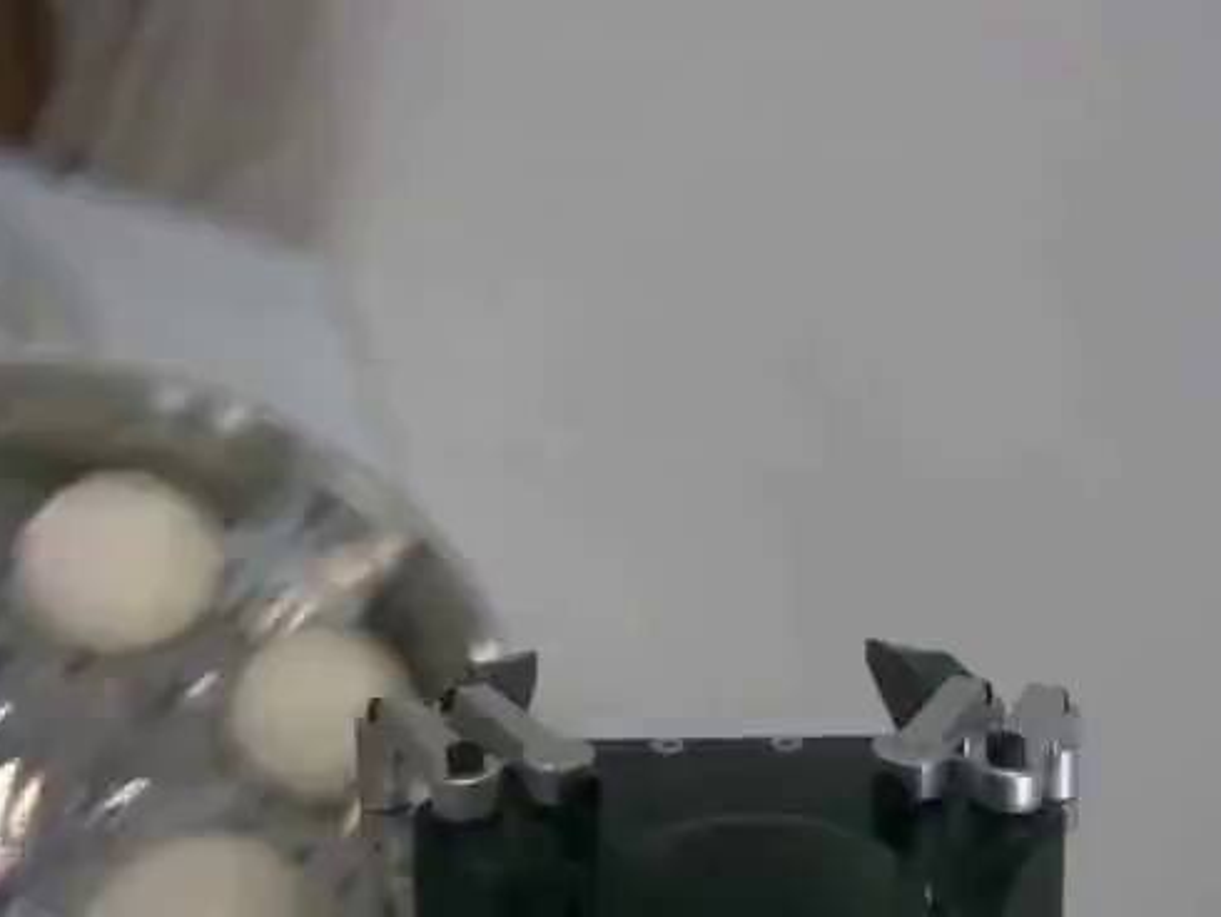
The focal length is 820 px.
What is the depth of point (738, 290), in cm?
50.6
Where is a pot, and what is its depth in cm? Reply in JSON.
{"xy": [399, 561], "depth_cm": 39.5}
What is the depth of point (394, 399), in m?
0.750
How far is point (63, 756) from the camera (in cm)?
29.9
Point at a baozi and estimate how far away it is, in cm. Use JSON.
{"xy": [113, 559], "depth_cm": 32.1}
